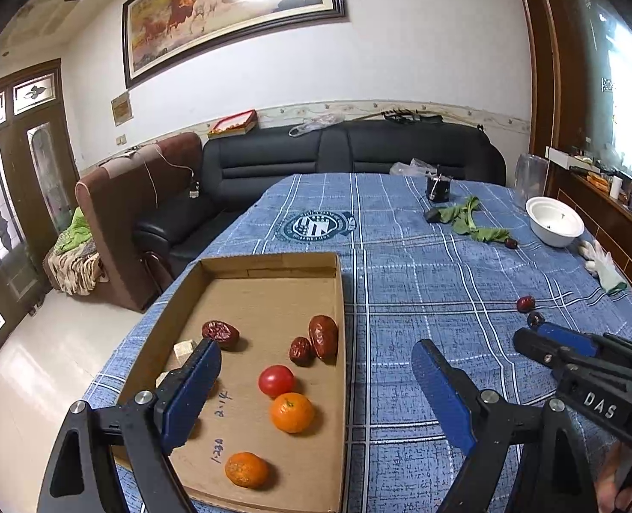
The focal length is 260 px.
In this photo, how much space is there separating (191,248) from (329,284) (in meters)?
1.089

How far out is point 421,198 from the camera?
57.5cm

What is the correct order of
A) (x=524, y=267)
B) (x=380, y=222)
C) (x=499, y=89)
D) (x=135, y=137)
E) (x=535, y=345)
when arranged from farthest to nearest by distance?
(x=135, y=137) → (x=499, y=89) → (x=380, y=222) → (x=524, y=267) → (x=535, y=345)

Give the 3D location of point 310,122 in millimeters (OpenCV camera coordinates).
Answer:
(-33, -760, 1356)

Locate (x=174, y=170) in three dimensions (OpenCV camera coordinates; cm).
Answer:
(-90.2, -55.6, 144.9)

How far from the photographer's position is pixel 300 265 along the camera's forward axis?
0.352 meters

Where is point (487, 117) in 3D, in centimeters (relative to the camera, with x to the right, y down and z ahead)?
(104.2, -86.6, 118.6)

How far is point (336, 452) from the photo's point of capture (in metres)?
0.164

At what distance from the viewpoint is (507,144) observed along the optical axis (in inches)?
48.10

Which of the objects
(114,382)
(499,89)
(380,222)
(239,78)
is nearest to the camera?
(114,382)

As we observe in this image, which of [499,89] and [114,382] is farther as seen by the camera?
[499,89]

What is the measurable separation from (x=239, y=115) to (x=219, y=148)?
27.8cm

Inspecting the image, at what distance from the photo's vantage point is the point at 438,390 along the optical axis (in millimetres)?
80

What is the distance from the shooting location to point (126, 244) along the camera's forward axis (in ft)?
3.951

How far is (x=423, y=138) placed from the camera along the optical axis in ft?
3.984

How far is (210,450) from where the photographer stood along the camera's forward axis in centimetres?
16.5

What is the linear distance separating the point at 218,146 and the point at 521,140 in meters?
1.949

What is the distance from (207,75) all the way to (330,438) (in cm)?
205.6

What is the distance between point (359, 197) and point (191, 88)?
174.8 cm

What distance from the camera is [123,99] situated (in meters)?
1.585

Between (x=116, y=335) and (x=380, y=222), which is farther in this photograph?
(x=116, y=335)

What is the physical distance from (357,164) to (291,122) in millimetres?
563

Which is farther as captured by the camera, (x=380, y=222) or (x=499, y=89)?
(x=499, y=89)
